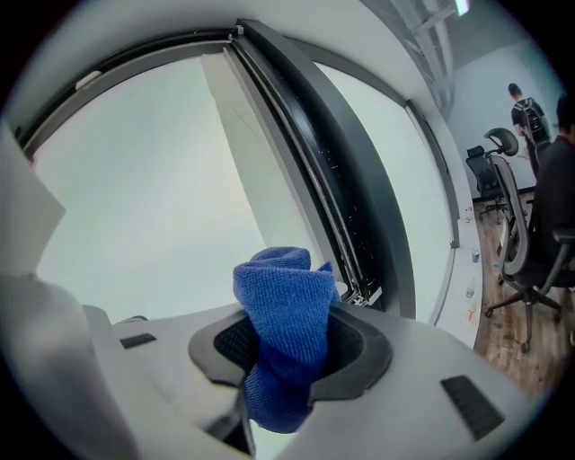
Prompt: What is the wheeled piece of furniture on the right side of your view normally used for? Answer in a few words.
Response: Sitting at a desk

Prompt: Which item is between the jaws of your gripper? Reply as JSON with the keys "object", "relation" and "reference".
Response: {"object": "blue cloth", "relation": "between", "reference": "gripper jaws"}

Prompt: The spot at pixel [359, 158] is how far from the camera (centimeters)? Number only.
Response: 16.9

Prompt: farther from camera: the spot at pixel [348, 120] than the cloth located at [282, 297]? Return a boolean.
Response: True

Prompt: What is the direct line distance between the cloth located at [282, 297] and the spot at pixel [382, 199] (centimeters)? Number only.
Response: 20.3

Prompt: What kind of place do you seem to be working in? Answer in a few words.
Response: An indoor office or workspace

